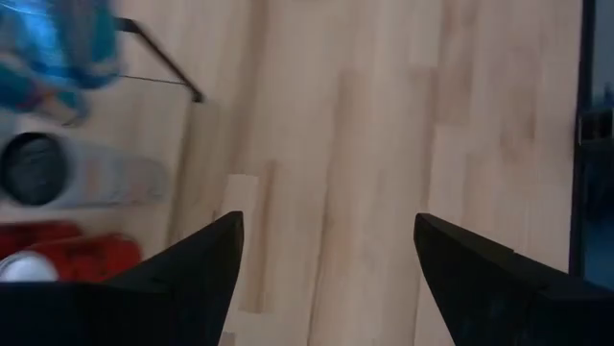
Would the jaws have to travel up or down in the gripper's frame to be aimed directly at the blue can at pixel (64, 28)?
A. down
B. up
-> B. up
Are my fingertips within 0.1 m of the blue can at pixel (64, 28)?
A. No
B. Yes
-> A. No
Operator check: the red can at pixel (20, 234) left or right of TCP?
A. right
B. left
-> B. left
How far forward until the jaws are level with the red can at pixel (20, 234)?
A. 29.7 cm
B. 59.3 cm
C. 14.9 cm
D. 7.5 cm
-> C. 14.9 cm
